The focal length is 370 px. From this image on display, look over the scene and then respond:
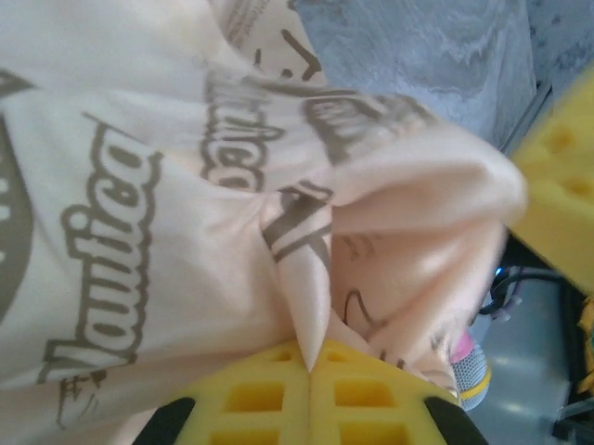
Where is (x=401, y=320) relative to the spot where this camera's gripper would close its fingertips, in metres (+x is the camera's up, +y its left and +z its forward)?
(0.010, -0.024, 0.000)

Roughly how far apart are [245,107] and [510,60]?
1.389ft

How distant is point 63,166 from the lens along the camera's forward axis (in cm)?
7.1

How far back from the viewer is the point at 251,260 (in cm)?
7.9

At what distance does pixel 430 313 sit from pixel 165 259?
0.209 ft

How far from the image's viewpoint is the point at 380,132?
73 mm

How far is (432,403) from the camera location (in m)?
0.061

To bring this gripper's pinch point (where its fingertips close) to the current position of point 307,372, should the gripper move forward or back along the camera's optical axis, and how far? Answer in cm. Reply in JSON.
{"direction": "back", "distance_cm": 2.1}

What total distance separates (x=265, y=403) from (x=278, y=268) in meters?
0.027

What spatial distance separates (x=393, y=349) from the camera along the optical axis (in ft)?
0.303

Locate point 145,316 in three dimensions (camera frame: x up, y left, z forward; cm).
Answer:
(-2.1, 3.5, 8.1)

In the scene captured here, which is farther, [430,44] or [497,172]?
[430,44]

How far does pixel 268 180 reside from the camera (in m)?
0.074

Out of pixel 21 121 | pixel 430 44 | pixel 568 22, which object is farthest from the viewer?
pixel 568 22

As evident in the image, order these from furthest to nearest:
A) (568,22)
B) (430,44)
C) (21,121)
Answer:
(568,22) → (430,44) → (21,121)

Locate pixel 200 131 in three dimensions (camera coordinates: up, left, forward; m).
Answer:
(0.020, 0.022, 0.078)

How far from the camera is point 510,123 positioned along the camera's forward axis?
40.3 cm

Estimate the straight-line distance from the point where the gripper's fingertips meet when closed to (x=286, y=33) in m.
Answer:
0.134

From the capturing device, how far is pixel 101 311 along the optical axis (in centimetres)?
7.8

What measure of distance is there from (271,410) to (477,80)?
1.167ft

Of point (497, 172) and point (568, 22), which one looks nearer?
point (497, 172)

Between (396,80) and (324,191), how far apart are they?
0.640ft

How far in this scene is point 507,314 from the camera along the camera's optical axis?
402mm

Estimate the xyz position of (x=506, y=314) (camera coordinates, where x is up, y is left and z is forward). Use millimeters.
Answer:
(-102, -227, 400)

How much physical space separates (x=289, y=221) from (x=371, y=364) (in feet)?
0.112

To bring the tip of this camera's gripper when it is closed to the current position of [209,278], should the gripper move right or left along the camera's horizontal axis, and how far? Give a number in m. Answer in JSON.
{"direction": "left", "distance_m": 0.021}
